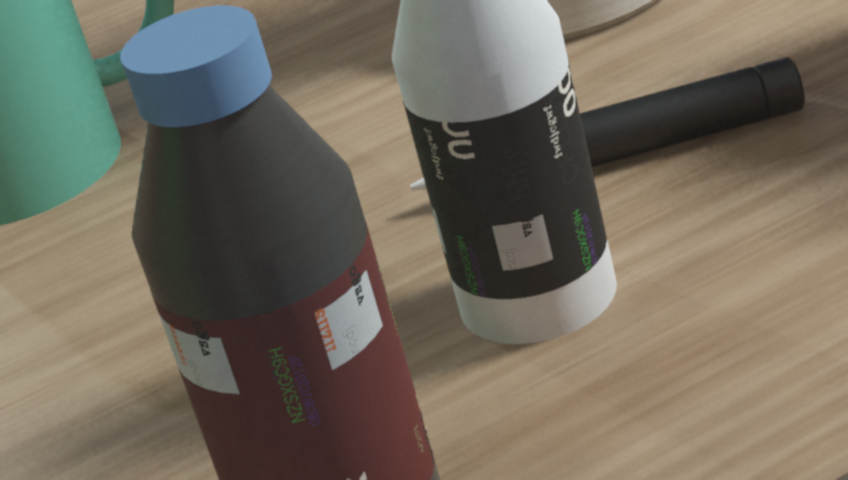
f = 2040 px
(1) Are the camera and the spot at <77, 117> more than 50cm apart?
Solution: yes
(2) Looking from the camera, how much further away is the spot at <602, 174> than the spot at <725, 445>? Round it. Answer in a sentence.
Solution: Measured from the camera, the spot at <602, 174> sits behind the spot at <725, 445> by 12cm.
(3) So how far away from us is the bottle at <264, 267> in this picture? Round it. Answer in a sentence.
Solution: The range from the camera to the bottle at <264, 267> is 44cm.
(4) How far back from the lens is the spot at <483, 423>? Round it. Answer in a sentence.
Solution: The photo places the spot at <483, 423> at a depth of 53cm.
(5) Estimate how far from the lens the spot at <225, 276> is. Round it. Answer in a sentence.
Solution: The camera's distance to the spot at <225, 276> comes out to 44cm.
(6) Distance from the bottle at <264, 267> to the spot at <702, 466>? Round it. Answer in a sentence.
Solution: Measured point to point, the spot at <702, 466> and the bottle at <264, 267> are 13cm apart.
